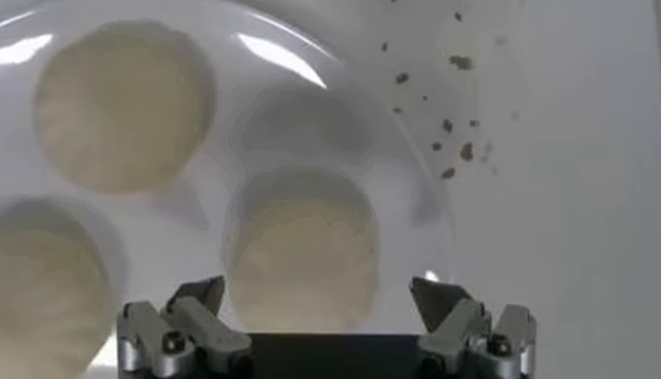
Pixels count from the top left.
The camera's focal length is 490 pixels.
depth of the surface at 267,346 (centimeters) = 16
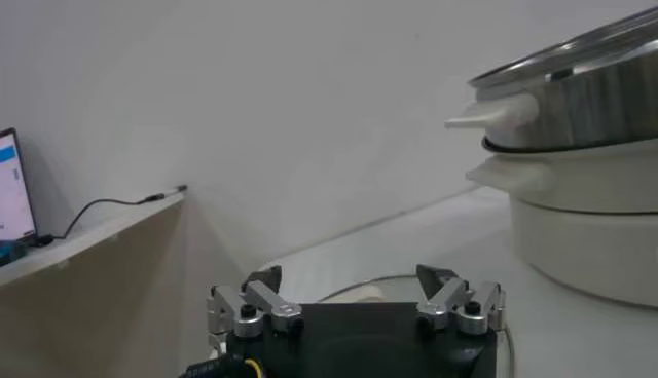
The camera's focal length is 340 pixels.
depth of the surface at 516,46 (centimeters) = 62
